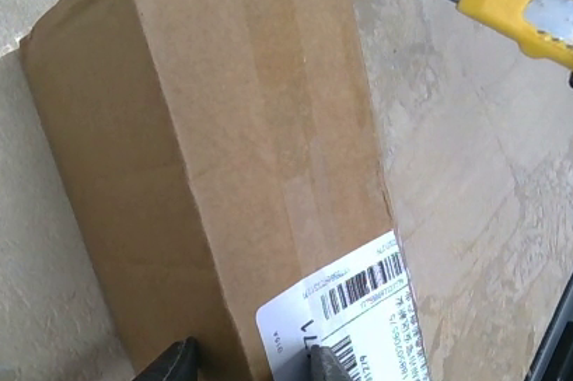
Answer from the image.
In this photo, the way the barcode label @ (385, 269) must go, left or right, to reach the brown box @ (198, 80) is left.
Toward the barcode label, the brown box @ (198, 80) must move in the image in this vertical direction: down.
